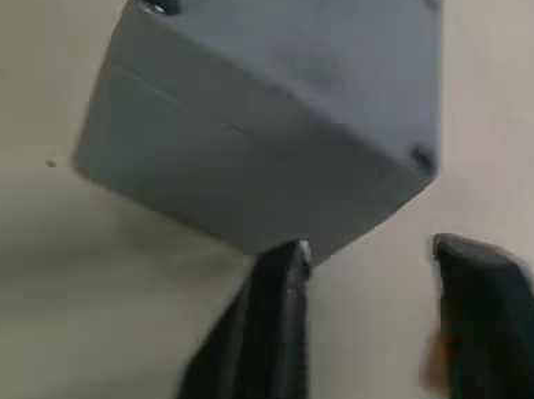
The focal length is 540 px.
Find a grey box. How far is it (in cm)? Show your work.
Location: (265, 103)
Edges: (125, 6), (437, 149)
Size in pixels = sqrt((437 - 125)^2 + (149 - 6)^2) = 343 px
True size: about 6.8 cm
Distance from the camera = focal length * true size / size in pixels = 540 * 6.8 / 343 = 10.7 cm
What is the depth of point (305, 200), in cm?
12.5
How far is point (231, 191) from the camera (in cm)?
12.5
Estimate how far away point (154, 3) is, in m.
0.092
